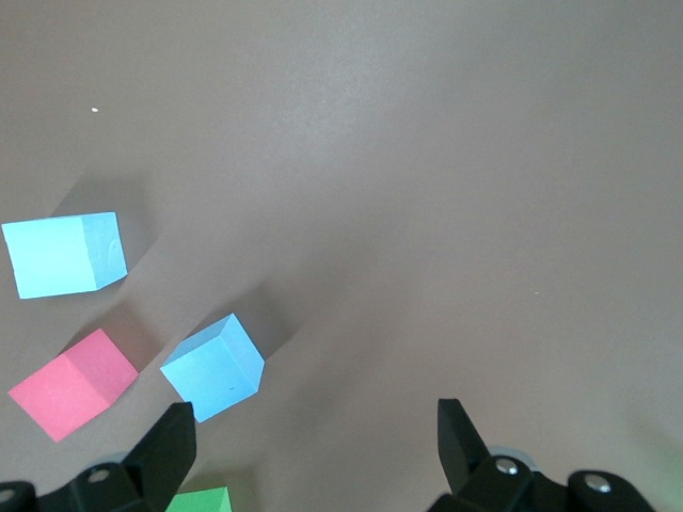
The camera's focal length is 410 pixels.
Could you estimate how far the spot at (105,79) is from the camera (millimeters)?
355 millimetres

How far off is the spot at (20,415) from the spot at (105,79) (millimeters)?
335 millimetres

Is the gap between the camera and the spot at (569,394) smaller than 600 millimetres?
yes

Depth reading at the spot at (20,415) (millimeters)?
406 millimetres

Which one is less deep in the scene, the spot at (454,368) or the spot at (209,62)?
the spot at (209,62)

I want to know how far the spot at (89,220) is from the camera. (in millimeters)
331 millimetres

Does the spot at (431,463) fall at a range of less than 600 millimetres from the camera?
yes

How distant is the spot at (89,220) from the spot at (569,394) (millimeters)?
502 millimetres

